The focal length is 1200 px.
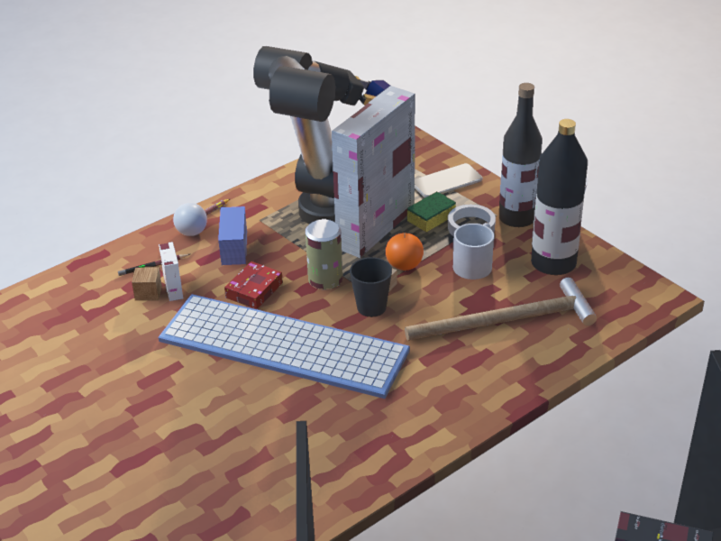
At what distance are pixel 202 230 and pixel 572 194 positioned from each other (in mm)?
739

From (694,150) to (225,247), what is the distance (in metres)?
2.084

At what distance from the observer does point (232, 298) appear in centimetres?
224.7

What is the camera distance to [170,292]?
2240 mm

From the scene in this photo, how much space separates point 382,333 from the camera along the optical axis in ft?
7.114

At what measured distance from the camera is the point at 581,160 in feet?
7.061

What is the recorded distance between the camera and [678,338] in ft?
10.357

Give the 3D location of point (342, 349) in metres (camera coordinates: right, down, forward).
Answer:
(-0.033, 0.139, 2.111)

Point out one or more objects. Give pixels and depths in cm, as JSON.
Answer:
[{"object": "pencil", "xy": [147, 265], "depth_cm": 232.7}, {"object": "box", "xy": [253, 285], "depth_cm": 224.0}]

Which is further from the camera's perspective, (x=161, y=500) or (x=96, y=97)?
(x=96, y=97)

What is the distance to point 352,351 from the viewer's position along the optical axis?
210.7 centimetres

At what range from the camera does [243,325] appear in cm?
216.6

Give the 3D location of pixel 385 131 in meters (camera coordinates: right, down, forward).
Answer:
(0.047, -0.262, 2.251)

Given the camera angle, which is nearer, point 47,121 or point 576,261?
point 576,261

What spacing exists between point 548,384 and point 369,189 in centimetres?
51.5

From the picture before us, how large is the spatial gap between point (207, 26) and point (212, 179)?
3.510 feet

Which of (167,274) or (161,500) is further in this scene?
(167,274)

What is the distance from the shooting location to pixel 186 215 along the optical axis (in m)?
2.369
